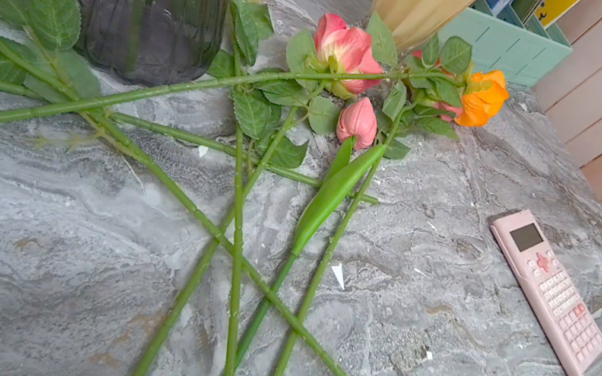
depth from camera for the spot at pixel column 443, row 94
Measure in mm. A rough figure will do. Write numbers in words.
four hundred nineteen millimetres
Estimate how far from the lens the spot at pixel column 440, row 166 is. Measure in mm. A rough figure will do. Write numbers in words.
four hundred twenty-one millimetres
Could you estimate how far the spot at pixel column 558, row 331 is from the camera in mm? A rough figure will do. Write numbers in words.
three hundred fifty-seven millimetres
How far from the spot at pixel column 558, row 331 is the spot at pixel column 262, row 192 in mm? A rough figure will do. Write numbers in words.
three hundred twelve millimetres
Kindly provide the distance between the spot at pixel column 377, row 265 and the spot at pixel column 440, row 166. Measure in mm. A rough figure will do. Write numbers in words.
one hundred fifty-eight millimetres
